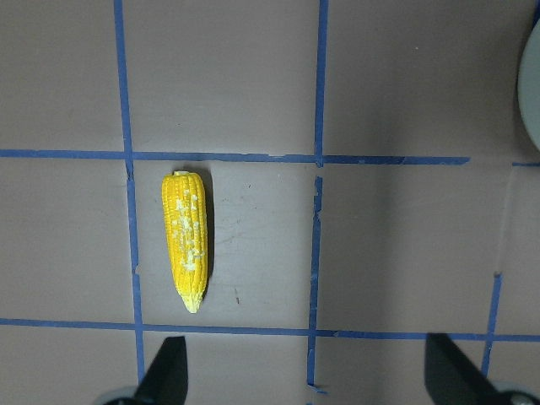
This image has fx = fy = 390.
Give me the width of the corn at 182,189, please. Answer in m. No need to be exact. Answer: 0.05
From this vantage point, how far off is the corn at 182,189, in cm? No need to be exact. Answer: 45
